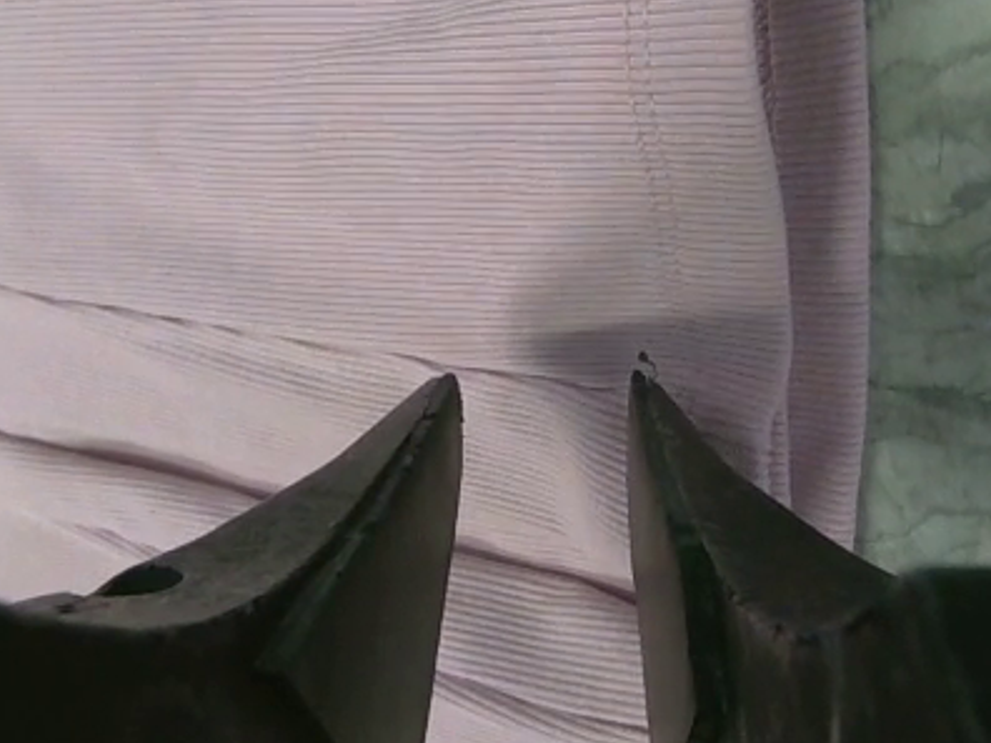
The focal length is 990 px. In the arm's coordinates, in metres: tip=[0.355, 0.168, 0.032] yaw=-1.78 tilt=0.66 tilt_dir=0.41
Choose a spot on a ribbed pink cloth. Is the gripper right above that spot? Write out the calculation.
Ribbed pink cloth: at (146, 186)
Going straight down, the gripper lands at: (579, 366)
Gap right in the picture ~ -0.091 m
Gap up in the picture ~ 0.020 m
Picture right, in the arm's axes = (cos(yaw), sin(yaw)) = (cos(-1.78), sin(-1.78)) = (-0.208, -0.978)
Picture up, in the arm's axes = (-sin(yaw), cos(yaw)) = (0.978, -0.208)
Move = gap right * picture right + gap up * picture up = -0.091 * (-0.208, -0.978) + 0.020 * (0.978, -0.208) = (0.038, 0.085) m
Goal = tip + move = (0.355, 0.168) + (0.038, 0.085) = (0.393, 0.253) m
Distance to move = sqrt(0.038**2 + 0.085**2) = 0.093 m
Lined up (within 0.02 m)? 0.093 >= 0.02, so no
